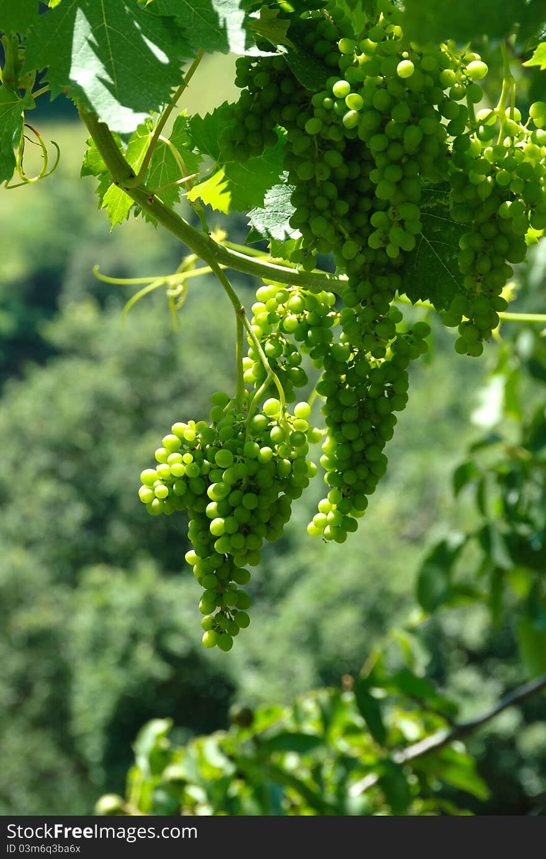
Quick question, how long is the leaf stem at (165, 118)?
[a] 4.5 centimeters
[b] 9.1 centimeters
[b] 9.1 centimeters
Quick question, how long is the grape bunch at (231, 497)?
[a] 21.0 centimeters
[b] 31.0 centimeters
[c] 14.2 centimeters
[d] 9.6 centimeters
[c] 14.2 centimeters
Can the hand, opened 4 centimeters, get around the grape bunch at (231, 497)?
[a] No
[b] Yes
[a] No
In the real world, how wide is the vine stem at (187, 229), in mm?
11 millimeters
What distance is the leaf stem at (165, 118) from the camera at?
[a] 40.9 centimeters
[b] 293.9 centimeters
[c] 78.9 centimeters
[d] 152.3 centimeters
[c] 78.9 centimeters
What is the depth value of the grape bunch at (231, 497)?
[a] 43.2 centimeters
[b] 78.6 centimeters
[b] 78.6 centimeters
